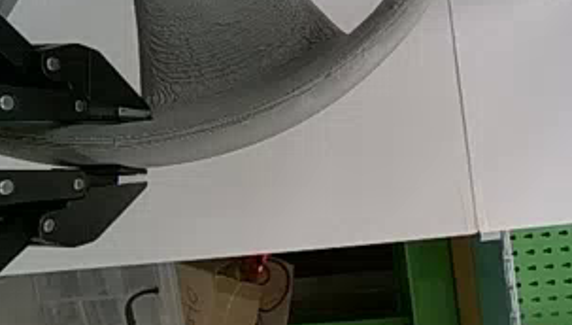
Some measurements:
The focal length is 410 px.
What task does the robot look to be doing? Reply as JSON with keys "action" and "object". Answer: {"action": "gripping by the rim", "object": "gray curved wheel-like part"}
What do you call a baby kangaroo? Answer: A baby kangaroo is called a joey.
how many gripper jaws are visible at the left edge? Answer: Two jaws
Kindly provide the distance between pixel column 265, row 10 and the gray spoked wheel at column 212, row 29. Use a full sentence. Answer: The gray spoked wheel at column 212, row 29 lies at a distance from pixel column 265, row 10 of about 22 millimeters.
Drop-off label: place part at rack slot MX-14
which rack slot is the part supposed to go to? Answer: The part should go to rack slot MX-14.
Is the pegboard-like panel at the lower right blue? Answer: No, that panel with the rows of holes is green.
